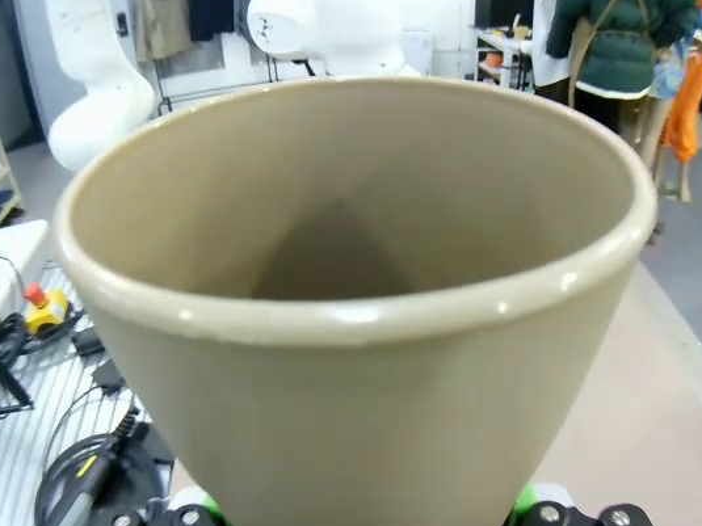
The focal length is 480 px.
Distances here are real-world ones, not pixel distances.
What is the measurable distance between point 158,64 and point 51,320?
140.78 inches

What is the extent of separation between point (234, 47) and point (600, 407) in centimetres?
395.4

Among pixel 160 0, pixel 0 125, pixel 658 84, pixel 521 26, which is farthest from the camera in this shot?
pixel 0 125

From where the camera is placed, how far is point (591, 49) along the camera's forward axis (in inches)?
60.37

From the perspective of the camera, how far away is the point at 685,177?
93.20 inches

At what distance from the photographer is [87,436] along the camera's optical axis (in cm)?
62.7

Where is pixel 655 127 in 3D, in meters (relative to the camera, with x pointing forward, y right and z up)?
(1.848, 1.400, 0.661)

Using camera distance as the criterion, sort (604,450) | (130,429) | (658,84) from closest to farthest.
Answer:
(604,450) → (130,429) → (658,84)

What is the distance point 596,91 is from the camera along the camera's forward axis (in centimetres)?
159.0

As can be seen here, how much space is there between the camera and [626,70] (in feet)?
4.923

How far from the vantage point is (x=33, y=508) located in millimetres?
522

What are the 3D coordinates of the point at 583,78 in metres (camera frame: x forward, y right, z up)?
(1.620, 0.892, 0.742)

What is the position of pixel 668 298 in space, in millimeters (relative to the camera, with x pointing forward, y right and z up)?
(1755, 1380, -131)

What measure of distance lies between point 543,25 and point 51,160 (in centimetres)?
392.9

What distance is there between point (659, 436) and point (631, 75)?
63.46 inches

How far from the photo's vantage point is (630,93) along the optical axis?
1.558 meters

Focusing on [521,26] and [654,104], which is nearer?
[654,104]

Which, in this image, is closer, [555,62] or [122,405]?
[122,405]

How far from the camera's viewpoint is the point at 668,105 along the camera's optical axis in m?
1.763

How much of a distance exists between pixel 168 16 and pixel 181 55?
452 mm

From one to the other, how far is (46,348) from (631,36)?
2060 millimetres

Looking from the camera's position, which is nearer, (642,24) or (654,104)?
(642,24)

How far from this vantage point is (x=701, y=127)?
3.388m
